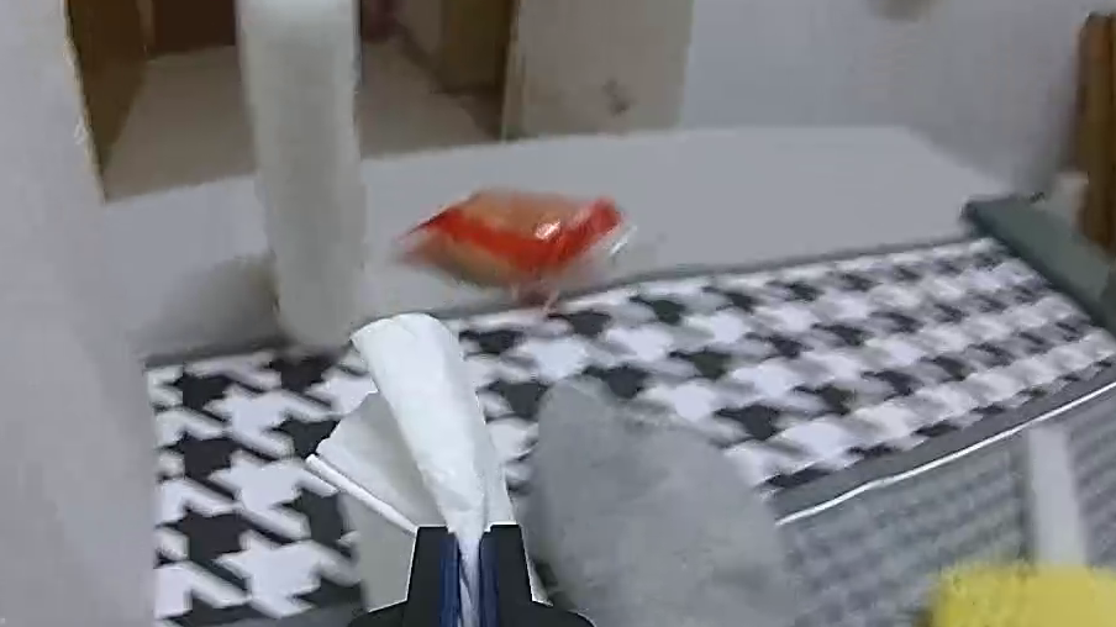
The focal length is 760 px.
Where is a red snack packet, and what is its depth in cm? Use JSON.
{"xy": [504, 236], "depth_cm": 30.4}
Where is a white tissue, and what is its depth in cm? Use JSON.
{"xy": [414, 453], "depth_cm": 13.3}
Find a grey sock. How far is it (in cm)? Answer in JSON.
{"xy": [654, 537], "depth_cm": 16.4}
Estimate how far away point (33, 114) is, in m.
0.133
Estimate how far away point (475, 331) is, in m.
0.288
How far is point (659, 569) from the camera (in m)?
0.159
